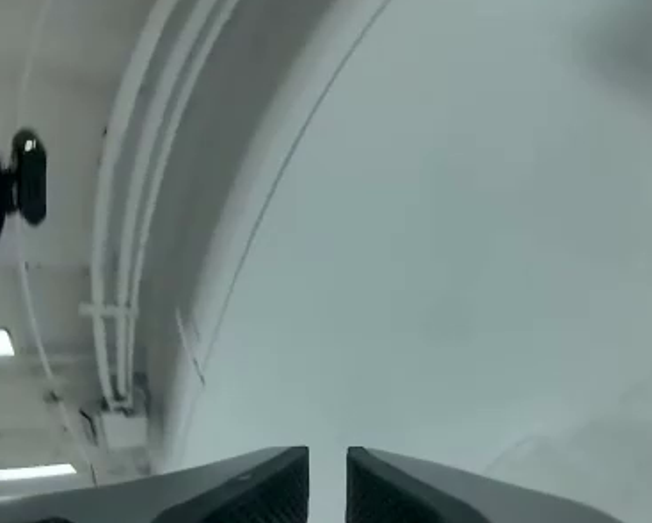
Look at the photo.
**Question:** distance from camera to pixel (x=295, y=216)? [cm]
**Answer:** 95.5

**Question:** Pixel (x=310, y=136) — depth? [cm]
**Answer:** 96.5

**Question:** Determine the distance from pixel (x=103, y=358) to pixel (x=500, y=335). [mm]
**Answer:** 2952

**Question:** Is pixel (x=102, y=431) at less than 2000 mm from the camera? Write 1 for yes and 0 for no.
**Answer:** 0

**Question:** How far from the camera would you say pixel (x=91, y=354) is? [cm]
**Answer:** 271.0

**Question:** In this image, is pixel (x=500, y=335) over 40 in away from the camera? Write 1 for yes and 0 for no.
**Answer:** 0

